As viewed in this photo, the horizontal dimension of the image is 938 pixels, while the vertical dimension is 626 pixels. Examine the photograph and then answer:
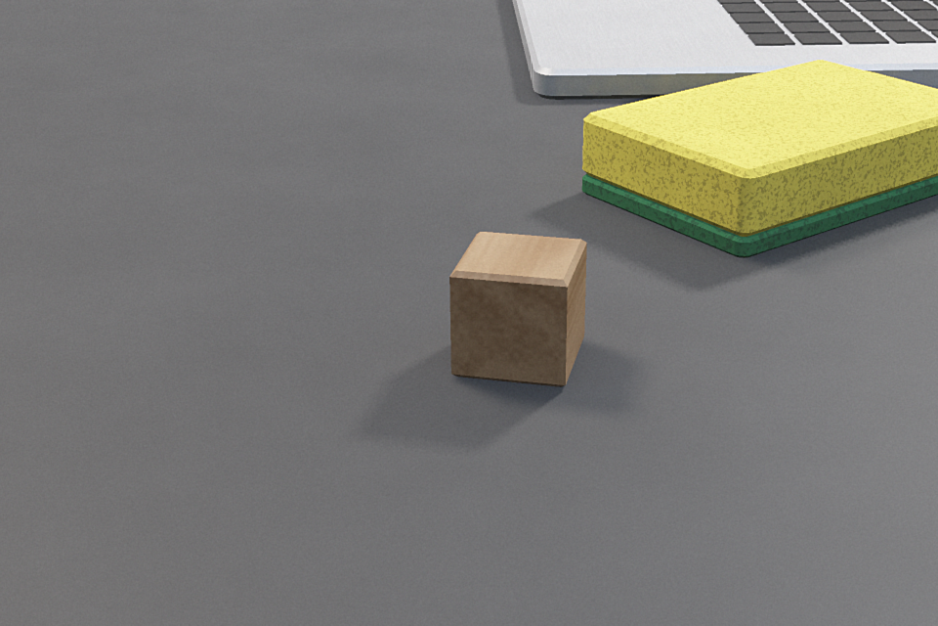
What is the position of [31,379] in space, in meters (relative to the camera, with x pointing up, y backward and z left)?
(-0.016, -0.334, 0.103)

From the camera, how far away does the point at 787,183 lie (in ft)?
1.295

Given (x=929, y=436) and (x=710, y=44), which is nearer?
(x=929, y=436)

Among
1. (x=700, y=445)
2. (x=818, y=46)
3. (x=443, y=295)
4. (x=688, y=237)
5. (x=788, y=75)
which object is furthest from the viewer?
(x=818, y=46)

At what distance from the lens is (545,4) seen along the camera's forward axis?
2.100 feet

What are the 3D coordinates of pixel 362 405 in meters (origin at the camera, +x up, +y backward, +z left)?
(-0.021, -0.320, 0.024)

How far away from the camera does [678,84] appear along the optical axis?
539mm

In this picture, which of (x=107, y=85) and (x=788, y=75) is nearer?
(x=788, y=75)

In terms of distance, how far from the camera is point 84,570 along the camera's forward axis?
26.3cm

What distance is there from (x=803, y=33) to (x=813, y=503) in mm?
343

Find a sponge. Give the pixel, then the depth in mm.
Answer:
[767, 155], 398 mm

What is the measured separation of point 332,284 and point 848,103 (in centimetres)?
17.7

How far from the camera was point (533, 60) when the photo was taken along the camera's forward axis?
555 mm

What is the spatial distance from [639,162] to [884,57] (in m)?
0.179

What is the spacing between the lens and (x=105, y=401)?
32.3cm

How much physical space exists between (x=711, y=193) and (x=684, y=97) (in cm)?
6.4

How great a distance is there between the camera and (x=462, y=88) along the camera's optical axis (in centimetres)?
55.8

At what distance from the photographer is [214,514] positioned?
0.279 metres
